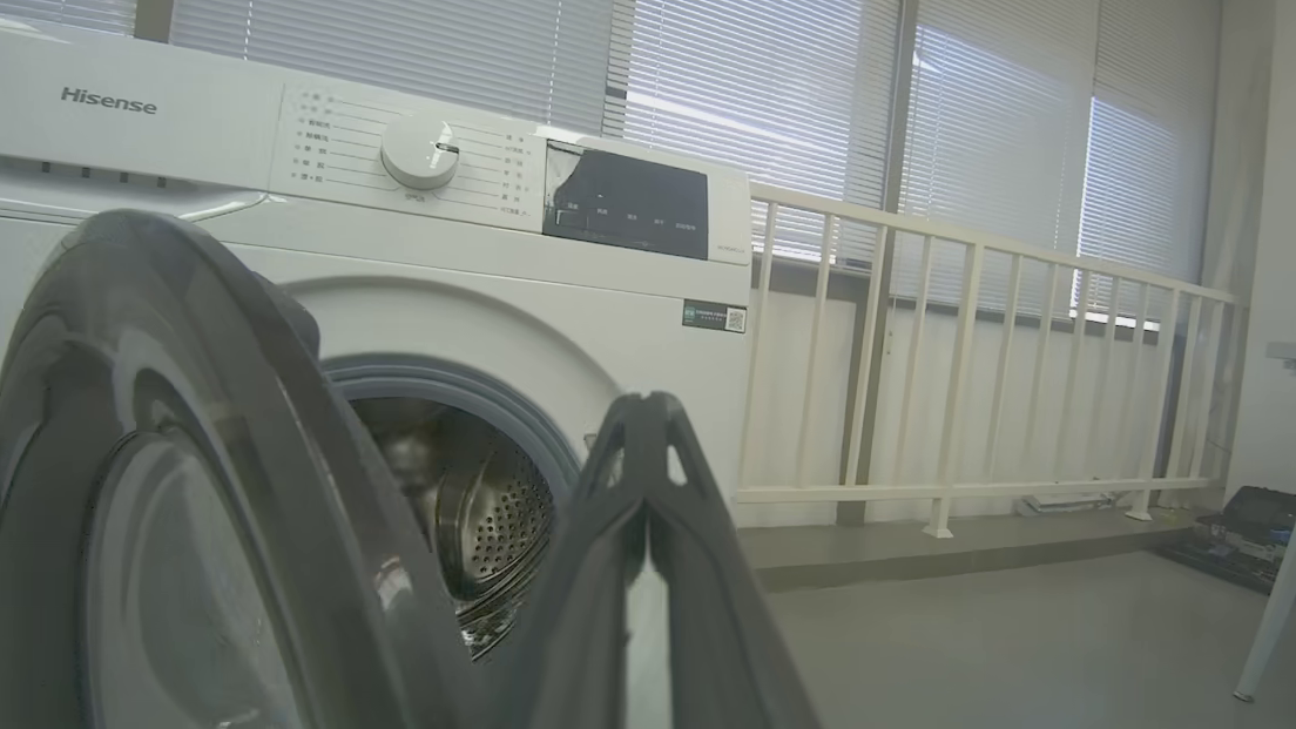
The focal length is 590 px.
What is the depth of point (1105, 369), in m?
1.729
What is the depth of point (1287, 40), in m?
1.904
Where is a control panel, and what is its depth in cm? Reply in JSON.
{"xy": [403, 155], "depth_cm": 40.8}
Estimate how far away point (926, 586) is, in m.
1.458
